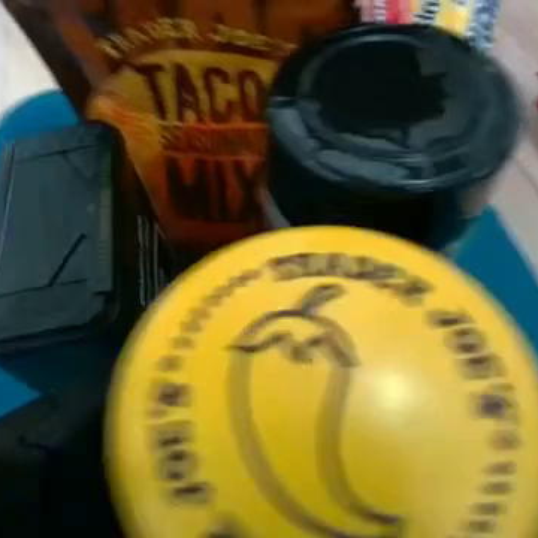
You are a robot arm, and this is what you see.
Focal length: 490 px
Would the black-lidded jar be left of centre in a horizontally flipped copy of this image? Yes.
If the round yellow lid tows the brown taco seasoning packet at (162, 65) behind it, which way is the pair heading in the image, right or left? Right.
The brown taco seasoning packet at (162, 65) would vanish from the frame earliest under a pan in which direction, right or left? Right.
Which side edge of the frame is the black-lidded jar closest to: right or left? Right.
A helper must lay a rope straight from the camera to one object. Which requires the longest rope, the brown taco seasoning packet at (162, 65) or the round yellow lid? The brown taco seasoning packet.
